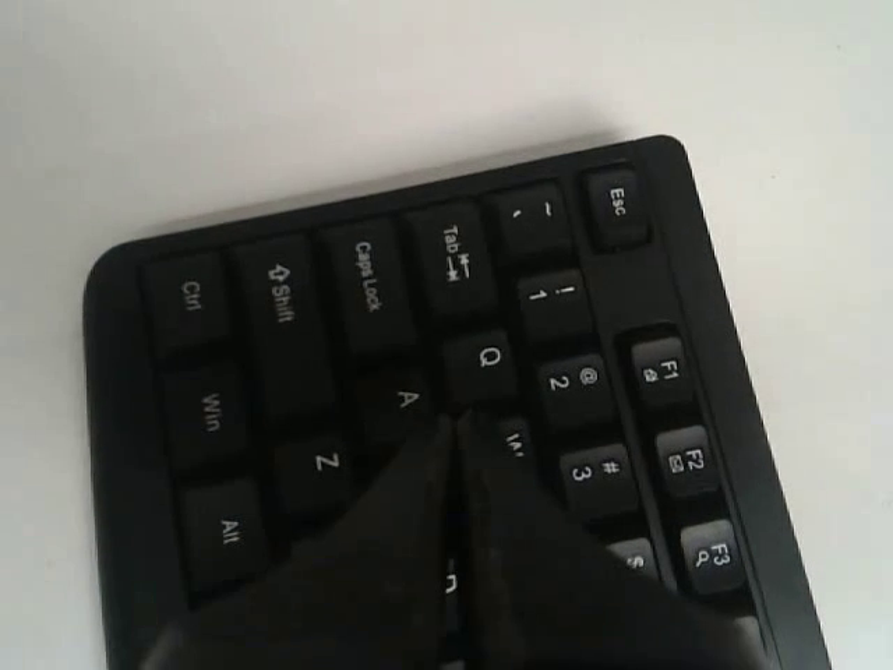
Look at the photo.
**Question:** Estimate the straight-line distance from the gripper tips to the keyboard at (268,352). Report lengths in centimetres.
**Answer:** 5.2

